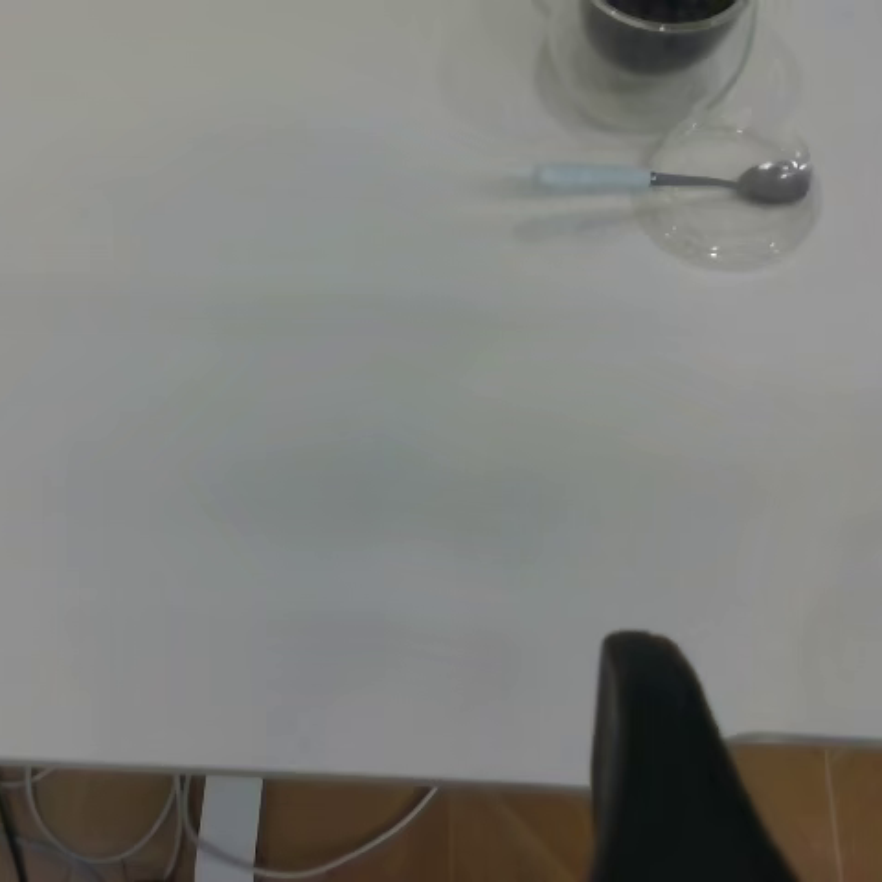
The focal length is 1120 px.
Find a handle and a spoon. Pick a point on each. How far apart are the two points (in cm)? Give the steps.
Handle: at (561, 175), depth ≈ 57.2 cm
Spoon: at (781, 182), depth ≈ 56.5 cm
Offset in the image plane ≈ 10.9 cm
Depth offset = 57.2 - 56.5 = 0.7 cm
Distance = √(offset in the image plane² + depth offset²) = √(10.9² + 0.7²) = 10.9 cm
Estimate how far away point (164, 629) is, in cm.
47.9
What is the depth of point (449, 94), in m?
0.600
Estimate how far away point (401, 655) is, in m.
0.473
